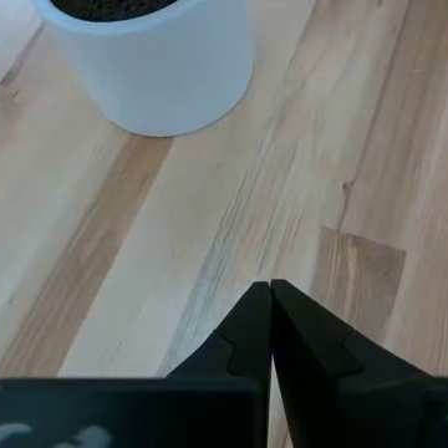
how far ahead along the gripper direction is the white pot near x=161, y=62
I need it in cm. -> 9.4 centimetres
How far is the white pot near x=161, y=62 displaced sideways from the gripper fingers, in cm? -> left 4.1 centimetres
